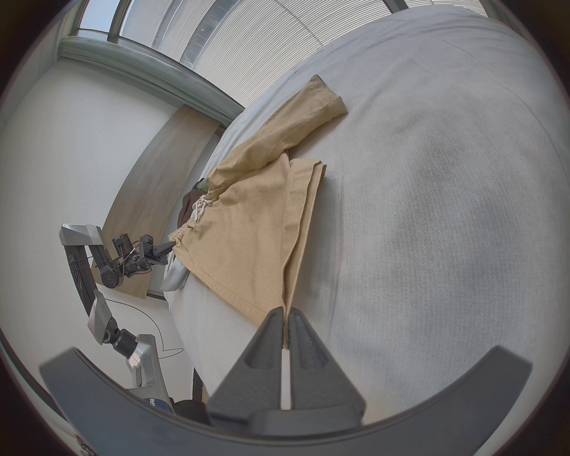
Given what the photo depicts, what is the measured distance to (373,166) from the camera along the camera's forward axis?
0.409 feet

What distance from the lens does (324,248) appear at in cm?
13.3

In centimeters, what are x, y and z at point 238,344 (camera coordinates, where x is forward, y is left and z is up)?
(16.3, 5.8, -14.8)

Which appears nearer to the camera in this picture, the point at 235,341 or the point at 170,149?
the point at 235,341

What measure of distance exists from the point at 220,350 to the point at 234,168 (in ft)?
0.993

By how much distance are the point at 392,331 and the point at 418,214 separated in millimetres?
79

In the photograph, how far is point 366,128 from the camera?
0.142 m

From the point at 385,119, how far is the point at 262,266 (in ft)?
0.687

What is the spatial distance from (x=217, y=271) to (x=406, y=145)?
0.898ft

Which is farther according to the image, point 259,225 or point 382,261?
point 259,225

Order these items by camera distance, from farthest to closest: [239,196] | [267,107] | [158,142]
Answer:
[158,142]
[267,107]
[239,196]

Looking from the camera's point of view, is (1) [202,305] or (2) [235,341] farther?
(1) [202,305]

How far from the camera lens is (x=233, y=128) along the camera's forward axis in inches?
35.64

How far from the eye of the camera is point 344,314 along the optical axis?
99 millimetres

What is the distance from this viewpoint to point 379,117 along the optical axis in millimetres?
132

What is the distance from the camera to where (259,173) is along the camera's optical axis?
0.234 metres

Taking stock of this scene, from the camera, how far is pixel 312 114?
191 millimetres

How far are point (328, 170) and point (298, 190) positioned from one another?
59mm

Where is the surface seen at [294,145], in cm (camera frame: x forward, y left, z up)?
(22.2, -1.7, 13.0)

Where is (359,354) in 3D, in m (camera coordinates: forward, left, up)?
(0.079, -0.050, -0.084)

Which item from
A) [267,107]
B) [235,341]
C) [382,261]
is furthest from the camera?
[267,107]

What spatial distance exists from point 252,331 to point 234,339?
0.141ft

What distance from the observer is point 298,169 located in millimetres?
143
